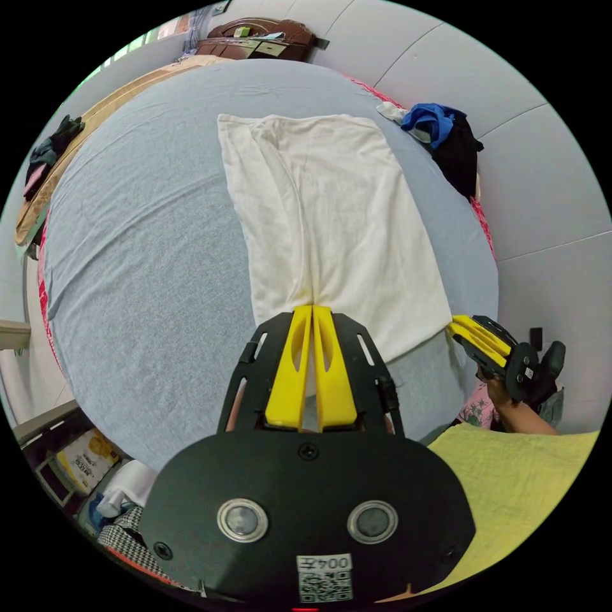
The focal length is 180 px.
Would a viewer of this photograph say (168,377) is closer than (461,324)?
Yes

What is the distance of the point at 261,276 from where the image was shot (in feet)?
0.61

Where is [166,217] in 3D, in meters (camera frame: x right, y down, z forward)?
(-0.184, -0.121, 0.166)

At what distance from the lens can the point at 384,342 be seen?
0.23m

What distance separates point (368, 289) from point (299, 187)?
0.17 meters

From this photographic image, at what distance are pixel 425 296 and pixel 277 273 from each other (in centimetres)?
24.5

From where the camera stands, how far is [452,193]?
406 mm

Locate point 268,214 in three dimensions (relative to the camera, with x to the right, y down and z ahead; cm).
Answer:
(-5.1, -11.8, 19.6)

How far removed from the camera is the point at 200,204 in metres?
0.18

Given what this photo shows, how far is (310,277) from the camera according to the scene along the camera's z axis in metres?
0.21

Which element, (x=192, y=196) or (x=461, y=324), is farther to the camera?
(x=461, y=324)

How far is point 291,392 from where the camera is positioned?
0.07 metres

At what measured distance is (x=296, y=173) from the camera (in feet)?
0.70

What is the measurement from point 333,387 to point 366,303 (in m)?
0.17

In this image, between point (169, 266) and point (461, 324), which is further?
point (461, 324)

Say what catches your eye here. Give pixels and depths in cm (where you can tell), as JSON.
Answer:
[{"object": "bed", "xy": [140, 255]}, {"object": "boxes", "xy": [80, 456]}, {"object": "white t-shirt", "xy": [331, 217], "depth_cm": 22.8}]

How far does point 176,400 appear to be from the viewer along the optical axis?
0.15m

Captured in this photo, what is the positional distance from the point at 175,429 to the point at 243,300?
0.18 meters
